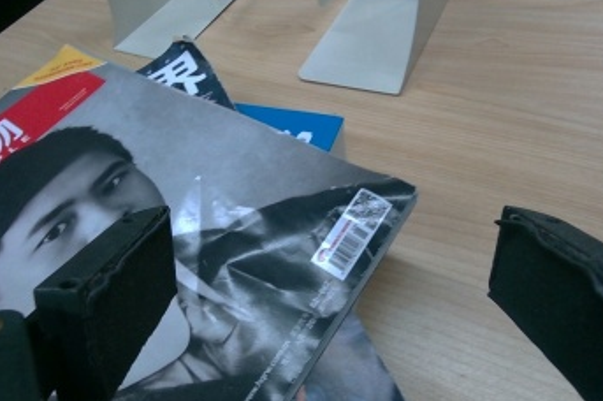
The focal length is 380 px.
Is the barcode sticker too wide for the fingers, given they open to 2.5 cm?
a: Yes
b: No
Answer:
b
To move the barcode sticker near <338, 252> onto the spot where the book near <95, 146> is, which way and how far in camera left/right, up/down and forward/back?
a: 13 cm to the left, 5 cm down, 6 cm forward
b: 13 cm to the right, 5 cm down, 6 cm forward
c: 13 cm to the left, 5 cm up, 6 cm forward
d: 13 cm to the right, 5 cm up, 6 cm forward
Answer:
c
